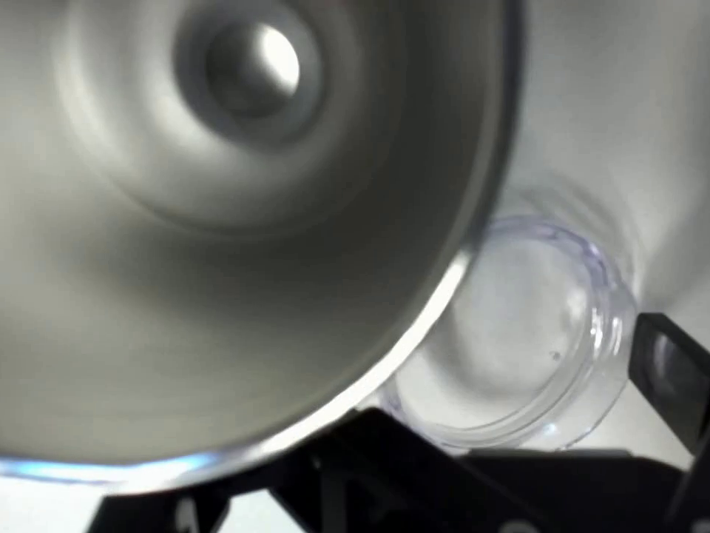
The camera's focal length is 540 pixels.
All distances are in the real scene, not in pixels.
how far is it the point at <129, 83> to the point at <100, 380>
Roughly 74 mm
quick q: the point at <100, 380> under 100 mm from the cam?
Yes
farther from camera: the point at <129, 83> or the point at <114, 411>?
The point at <129, 83>
Figure out the depth difference between the point at <194, 152> and the closer point at <78, 230>
Roughly 29 mm
Range to the point at <7, 213>?
Roughly 88 mm
